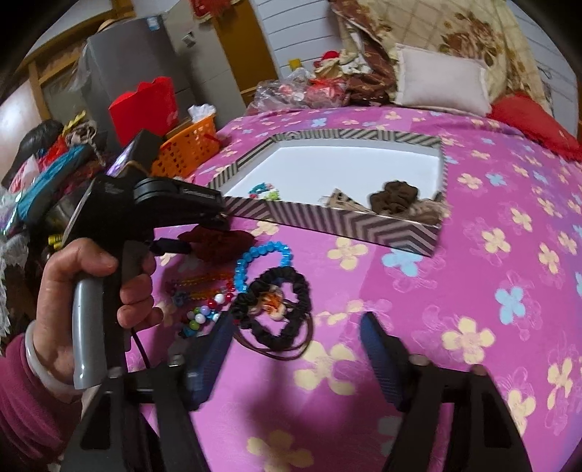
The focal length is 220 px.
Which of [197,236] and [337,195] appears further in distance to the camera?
[197,236]

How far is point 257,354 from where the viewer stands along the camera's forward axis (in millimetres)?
164

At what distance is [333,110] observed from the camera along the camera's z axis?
0.619 metres

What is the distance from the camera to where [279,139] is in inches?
16.81

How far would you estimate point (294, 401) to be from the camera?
0.133m

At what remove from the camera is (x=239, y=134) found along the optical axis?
642mm

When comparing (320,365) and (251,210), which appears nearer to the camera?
(320,365)

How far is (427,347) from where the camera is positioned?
0.425ft

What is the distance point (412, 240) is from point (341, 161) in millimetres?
212

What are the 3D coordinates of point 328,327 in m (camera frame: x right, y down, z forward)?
(0.027, 0.053, 0.165)

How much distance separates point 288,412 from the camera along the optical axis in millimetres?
128

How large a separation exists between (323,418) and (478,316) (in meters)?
0.139

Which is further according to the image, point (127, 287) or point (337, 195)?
point (337, 195)

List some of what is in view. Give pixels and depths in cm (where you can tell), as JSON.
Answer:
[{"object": "blue bead bracelet", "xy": [255, 261]}, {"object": "black scrunchie", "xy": [276, 309], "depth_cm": 18.3}]

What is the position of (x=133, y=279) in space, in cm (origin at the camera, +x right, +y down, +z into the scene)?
(-11.7, 1.5, 13.4)

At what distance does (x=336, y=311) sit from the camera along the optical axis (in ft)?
0.564

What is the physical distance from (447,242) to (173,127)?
66.7 centimetres

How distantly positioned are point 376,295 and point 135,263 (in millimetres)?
192
